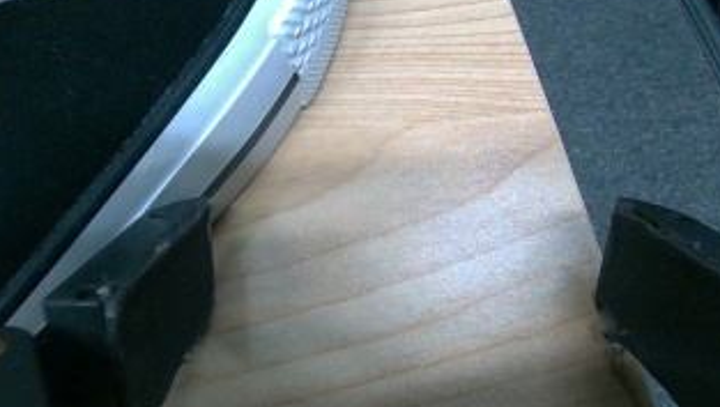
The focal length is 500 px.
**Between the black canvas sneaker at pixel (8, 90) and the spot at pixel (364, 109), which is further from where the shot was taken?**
spot at pixel (364, 109)

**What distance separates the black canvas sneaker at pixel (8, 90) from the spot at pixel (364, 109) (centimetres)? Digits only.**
7.5

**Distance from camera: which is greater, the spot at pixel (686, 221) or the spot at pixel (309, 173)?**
spot at pixel (309, 173)

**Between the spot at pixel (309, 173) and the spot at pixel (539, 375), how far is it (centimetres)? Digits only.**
6.4

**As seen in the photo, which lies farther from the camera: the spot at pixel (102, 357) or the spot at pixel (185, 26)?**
spot at pixel (185, 26)

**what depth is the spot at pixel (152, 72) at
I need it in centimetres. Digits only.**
8.5

